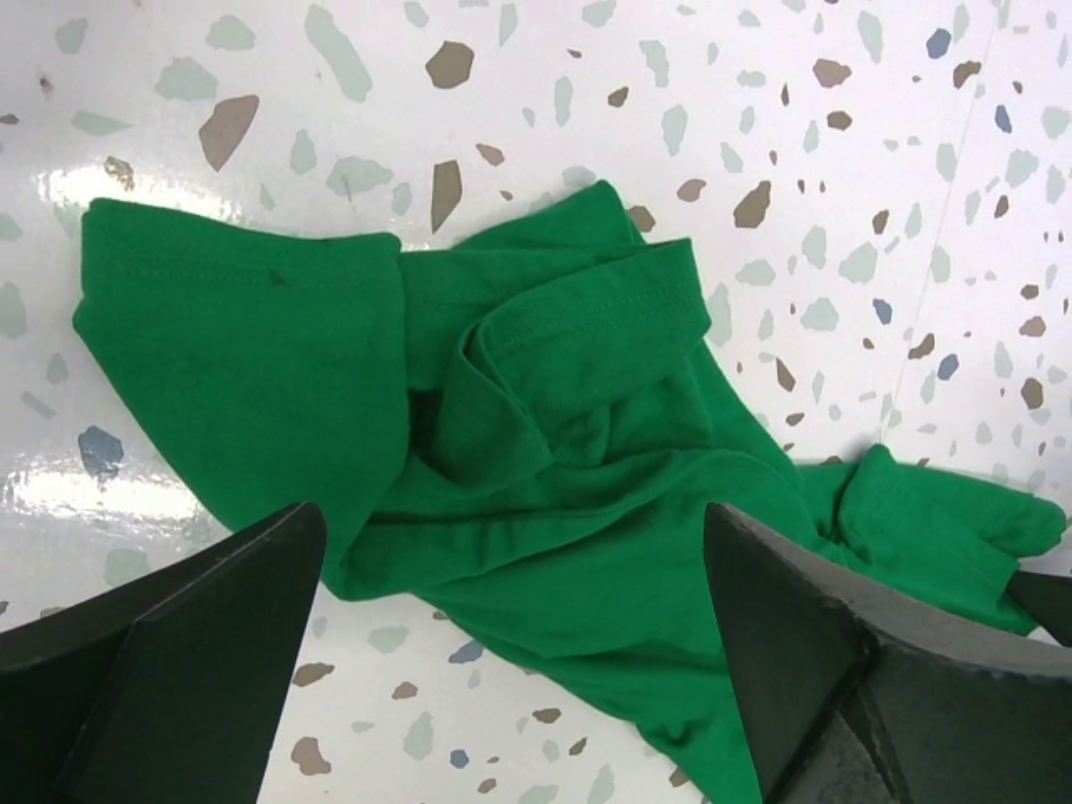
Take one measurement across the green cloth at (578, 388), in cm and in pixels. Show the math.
Real span: about 15.5 cm
Endpoints: (442, 606), (670, 243)
Span in pixels = sqrt((670 - 442)^2 + (606 - 243)^2) = 429 px
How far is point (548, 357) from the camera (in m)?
0.23
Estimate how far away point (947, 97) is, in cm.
31.4
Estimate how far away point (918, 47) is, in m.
0.30
